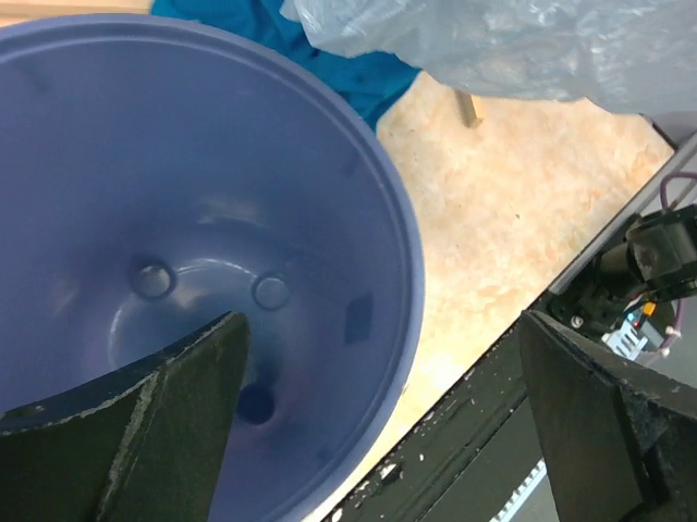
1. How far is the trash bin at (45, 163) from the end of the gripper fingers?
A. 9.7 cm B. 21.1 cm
B
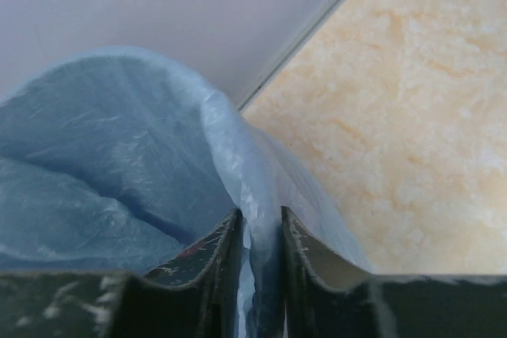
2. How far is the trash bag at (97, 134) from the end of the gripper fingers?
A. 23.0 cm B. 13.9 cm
B
